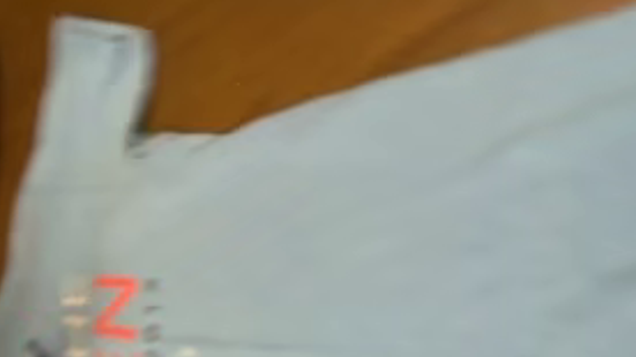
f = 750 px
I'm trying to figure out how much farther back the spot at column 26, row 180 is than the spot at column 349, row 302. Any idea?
Something like 239 mm.
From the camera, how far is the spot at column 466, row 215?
Its depth is about 352 mm.
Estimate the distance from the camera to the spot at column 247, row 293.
It's about 453 mm away.
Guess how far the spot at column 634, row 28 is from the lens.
I'd say 301 mm.
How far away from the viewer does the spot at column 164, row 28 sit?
Its depth is about 525 mm.
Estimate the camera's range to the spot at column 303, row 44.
Around 429 mm.
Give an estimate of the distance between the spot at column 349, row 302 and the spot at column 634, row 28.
195 mm
